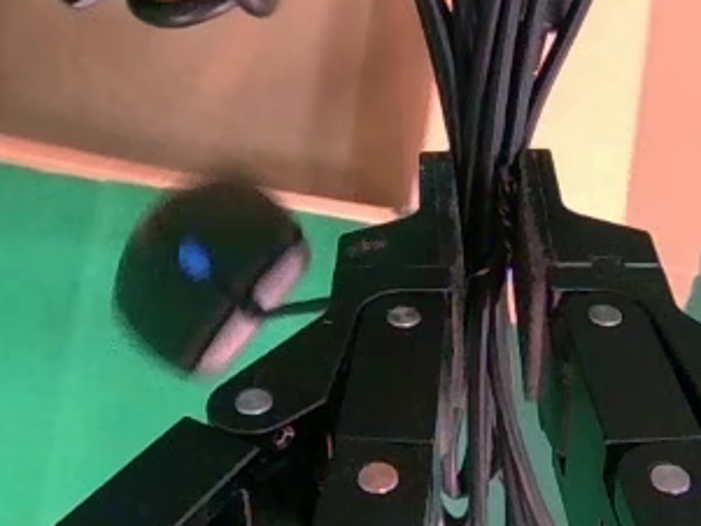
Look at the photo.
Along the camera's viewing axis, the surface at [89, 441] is 443 millimetres out.
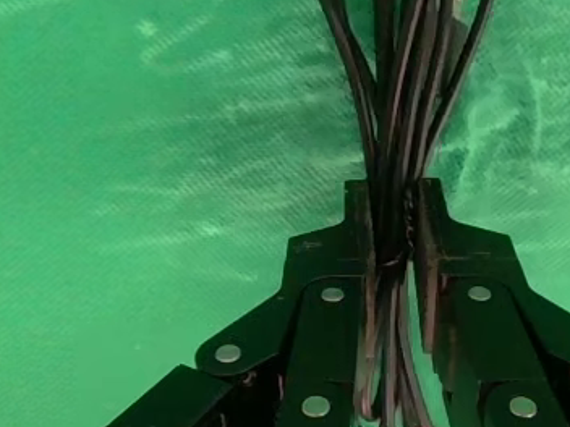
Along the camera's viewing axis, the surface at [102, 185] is 173 millimetres out.
